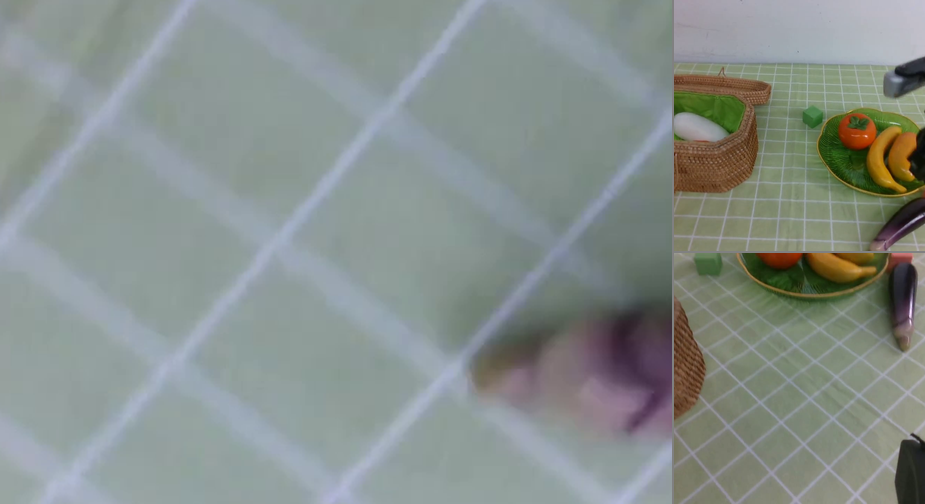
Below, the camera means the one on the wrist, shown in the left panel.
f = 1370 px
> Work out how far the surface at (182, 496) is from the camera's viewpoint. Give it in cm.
31.9 cm
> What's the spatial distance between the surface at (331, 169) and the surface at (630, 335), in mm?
79 mm
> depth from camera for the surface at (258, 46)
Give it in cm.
31.2 cm
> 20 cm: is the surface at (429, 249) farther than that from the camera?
Yep
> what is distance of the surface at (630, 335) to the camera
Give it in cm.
27.1 cm
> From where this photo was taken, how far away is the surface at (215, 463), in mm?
317 mm
